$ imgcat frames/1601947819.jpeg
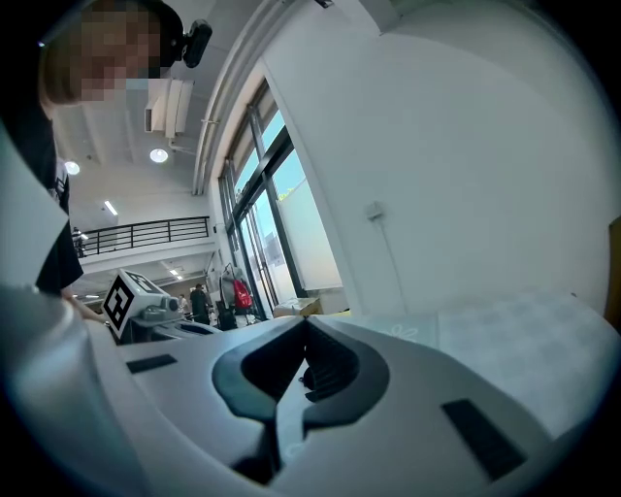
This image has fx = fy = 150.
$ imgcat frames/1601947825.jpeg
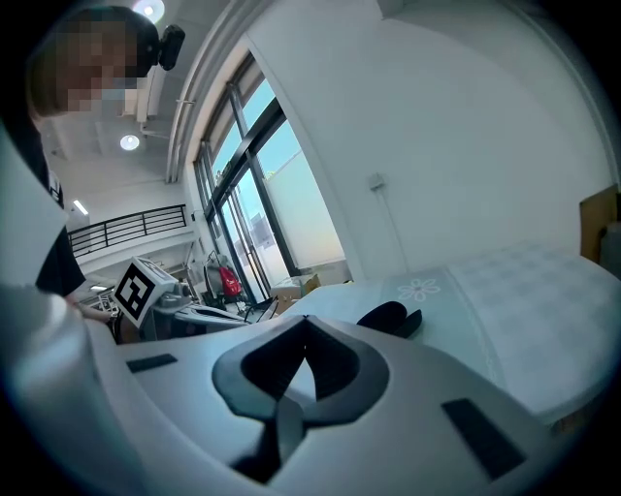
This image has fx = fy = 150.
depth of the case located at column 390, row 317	0.3 m.
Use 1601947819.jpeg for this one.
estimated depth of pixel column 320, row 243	1.5 m.
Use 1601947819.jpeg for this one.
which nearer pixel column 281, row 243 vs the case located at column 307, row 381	The case located at column 307, row 381.
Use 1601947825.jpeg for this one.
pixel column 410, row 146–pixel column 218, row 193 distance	2.9 m.
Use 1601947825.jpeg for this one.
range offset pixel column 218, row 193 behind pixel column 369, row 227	1.5 m.
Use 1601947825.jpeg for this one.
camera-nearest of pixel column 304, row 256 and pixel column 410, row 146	Pixel column 410, row 146.
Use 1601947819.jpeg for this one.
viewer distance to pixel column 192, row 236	3.8 m.
